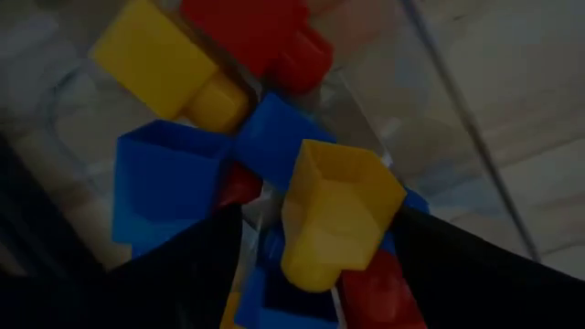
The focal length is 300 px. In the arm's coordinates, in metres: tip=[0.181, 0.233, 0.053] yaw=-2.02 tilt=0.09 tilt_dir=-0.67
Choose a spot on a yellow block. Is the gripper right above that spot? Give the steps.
Yellow block: at (345, 195)
Where the gripper would land: (322, 219)
Error right in the picture ~ 0.006 m
Error up in the picture ~ 0.014 m
Picture right, in the arm's axes = (cos(yaw), sin(yaw)) = (cos(-2.02), sin(-2.02)) = (-0.434, -0.901)
Picture up, in the arm's axes = (-sin(yaw), cos(yaw)) = (0.901, -0.434)
Move = error right * picture right + error up * picture up = 0.006 * (-0.434, -0.901) + 0.014 * (0.901, -0.434) = (0.010, -0.011) m
New position = tip + move = (0.181, 0.233) + (0.010, -0.011) = (0.191, 0.222) m
Length of the move = sqrt(0.010**2 + (-0.011)**2) = 0.015 m
Lined up (within 0.02 m)? 0.015 < 0.02, so yes
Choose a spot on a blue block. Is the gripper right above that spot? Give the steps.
Blue block: at (277, 128)
Where the gripper would land: (322, 219)
Error right in the picture ~ -0.016 m
Error up in the picture ~ 0.031 m
Picture right, in the arm's axes = (cos(yaw), sin(yaw)) = (cos(-2.02), sin(-2.02)) = (-0.434, -0.901)
Picture up, in the arm's axes = (-sin(yaw), cos(yaw)) = (0.901, -0.434)
Move = error right * picture right + error up * picture up = -0.016 * (-0.434, -0.901) + 0.031 * (0.901, -0.434) = (0.035, 0.001) m
New position = tip + move = (0.181, 0.233) + (0.035, 0.001) = (0.216, 0.234) m
Length of the move = sqrt(0.035**2 + 0.001**2) = 0.035 m
Lined up (within 0.02 m)? 0.035 >= 0.02, so no
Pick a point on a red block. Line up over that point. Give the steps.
Red block: at (260, 30)
Where the gripper would land: (322, 219)
Error right in the picture ~ -0.021 m
Error up in the picture ~ 0.067 m
Picture right, in the arm's axes = (cos(yaw), sin(yaw)) = (cos(-2.02), sin(-2.02)) = (-0.434, -0.901)
Picture up, in the arm's axes = (-sin(yaw), cos(yaw)) = (0.901, -0.434)
Move = error right * picture right + error up * picture up = -0.021 * (-0.434, -0.901) + 0.067 * (0.901, -0.434) = (0.069, -0.010) m
New position = tip + move = (0.181, 0.233) + (0.069, -0.010) = (0.250, 0.223) m
Length of the move = sqrt(0.069**2 + (-0.010)**2) = 0.070 m
Already lined up (within 0.02 m)? 0.070 >= 0.02, so no
